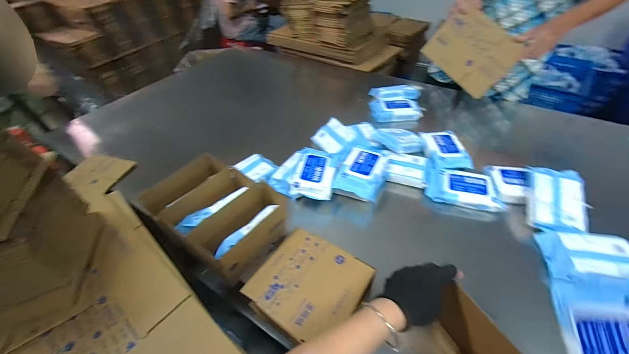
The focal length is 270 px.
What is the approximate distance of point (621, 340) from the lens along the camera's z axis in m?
0.309

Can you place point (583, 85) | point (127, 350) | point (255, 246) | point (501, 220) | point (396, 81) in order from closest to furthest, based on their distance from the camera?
1. point (127, 350)
2. point (255, 246)
3. point (501, 220)
4. point (396, 81)
5. point (583, 85)

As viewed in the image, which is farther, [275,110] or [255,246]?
[275,110]

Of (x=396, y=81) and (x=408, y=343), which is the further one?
(x=396, y=81)

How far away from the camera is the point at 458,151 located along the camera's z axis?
81.4 cm

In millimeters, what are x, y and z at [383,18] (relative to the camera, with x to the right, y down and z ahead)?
(511, -1171, 2006)

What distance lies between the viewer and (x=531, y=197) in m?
0.664

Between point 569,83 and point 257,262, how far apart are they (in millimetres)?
2601

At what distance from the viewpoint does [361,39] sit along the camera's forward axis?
1.404 m

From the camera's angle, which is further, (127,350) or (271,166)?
(271,166)

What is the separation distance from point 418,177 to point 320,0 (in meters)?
1.118

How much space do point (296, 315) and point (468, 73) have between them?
971 mm

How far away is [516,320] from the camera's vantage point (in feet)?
2.292

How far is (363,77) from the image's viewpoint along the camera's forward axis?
5.888 feet

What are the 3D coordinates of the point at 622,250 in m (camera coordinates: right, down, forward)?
(0.638, 0.152, 0.563)

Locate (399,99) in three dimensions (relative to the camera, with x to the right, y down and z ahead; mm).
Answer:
(332, -304, 1063)

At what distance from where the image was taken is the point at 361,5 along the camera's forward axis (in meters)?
1.333

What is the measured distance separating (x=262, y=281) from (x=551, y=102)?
2246 millimetres

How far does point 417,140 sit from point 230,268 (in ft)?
2.166

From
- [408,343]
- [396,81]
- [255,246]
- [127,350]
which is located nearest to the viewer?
[127,350]

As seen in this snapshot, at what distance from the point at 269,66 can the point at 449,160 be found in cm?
185.7

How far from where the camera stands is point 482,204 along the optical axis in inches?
26.79

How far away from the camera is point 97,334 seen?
439 millimetres
